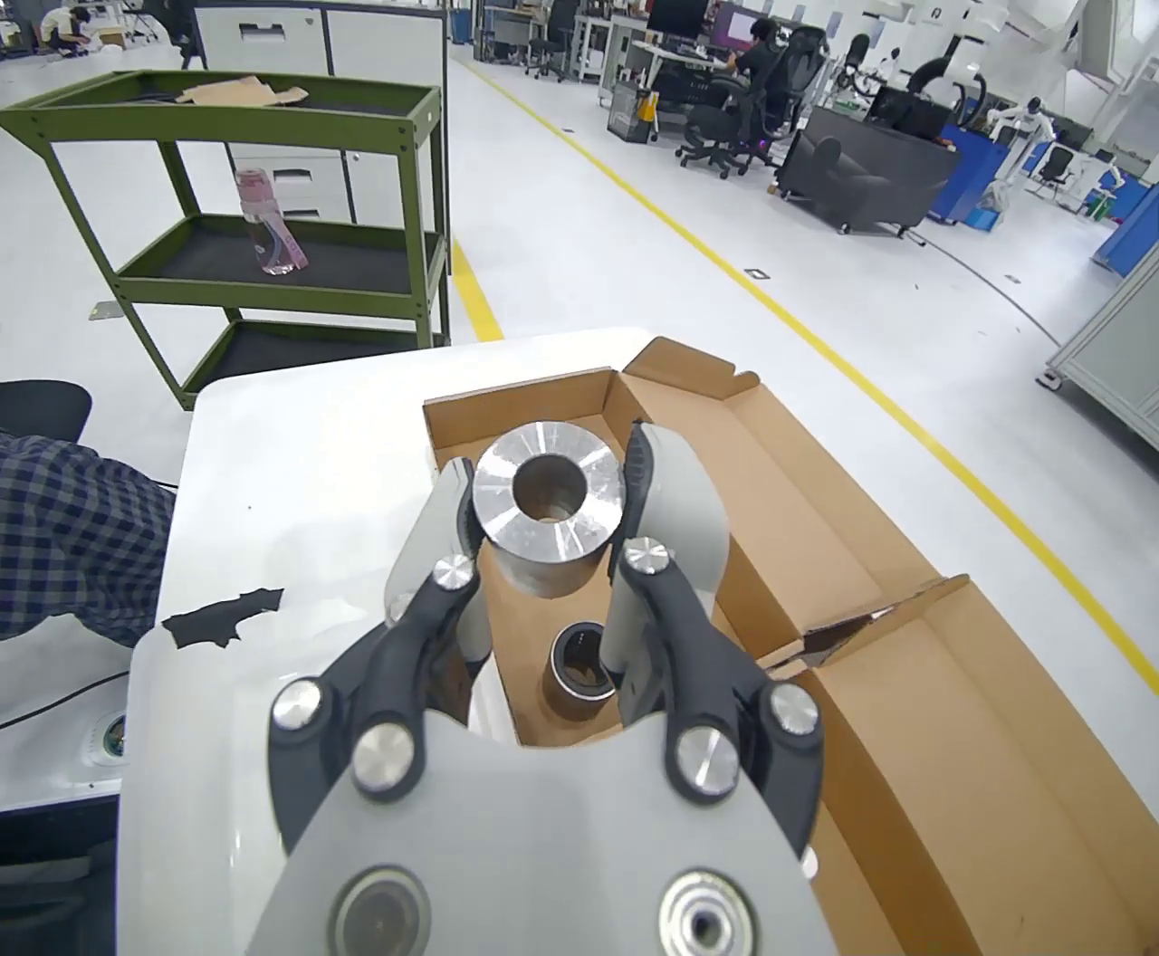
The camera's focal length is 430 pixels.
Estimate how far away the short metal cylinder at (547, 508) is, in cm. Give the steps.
Real size ~ 3.7 cm
Edge pixels: (486, 536), (621, 476)
Size in the image = sqrt((621 - 486)**2 + (536 - 476)**2) = 148 px
Depth = focal length * real size / size in the image = 430 * 3.7 / 148 = 10.8 cm
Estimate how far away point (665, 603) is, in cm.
8.1
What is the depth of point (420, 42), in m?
1.25
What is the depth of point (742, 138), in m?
3.36
